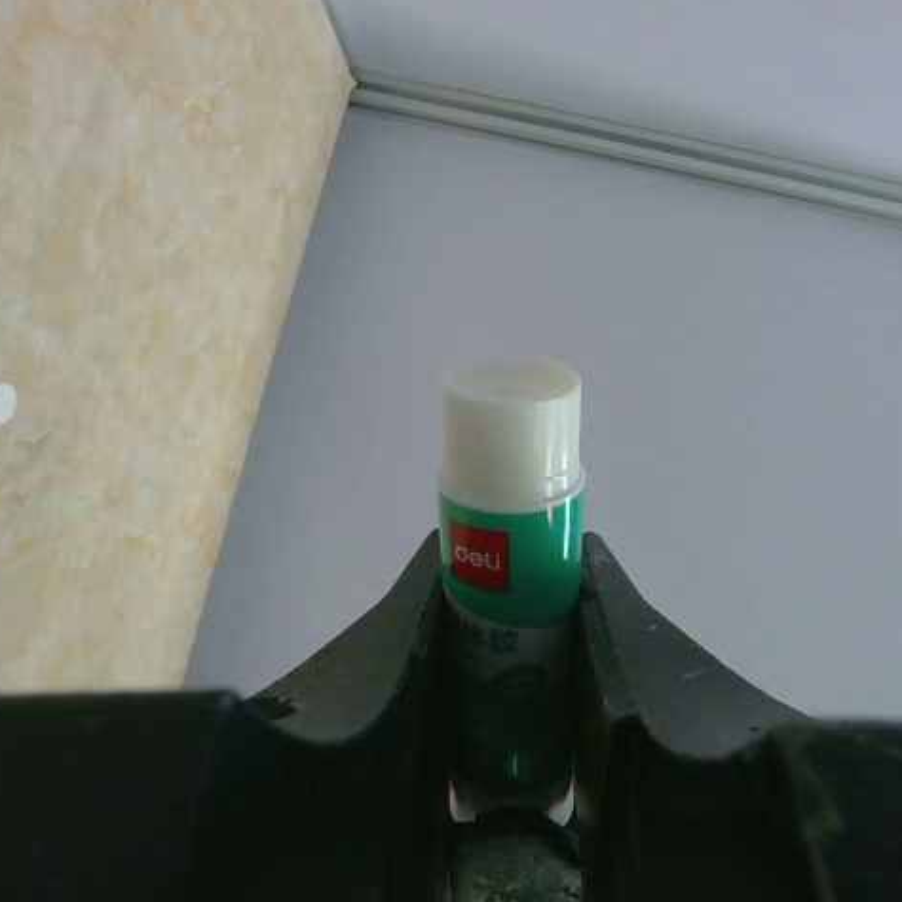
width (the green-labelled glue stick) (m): 0.018
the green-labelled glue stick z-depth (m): 0.101
